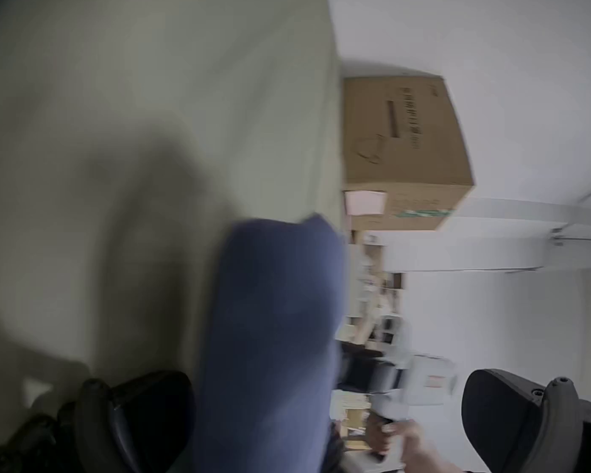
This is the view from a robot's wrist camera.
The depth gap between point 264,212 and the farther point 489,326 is 2.4 meters.
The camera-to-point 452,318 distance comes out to 2.8 meters.
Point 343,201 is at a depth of 0.9 meters.
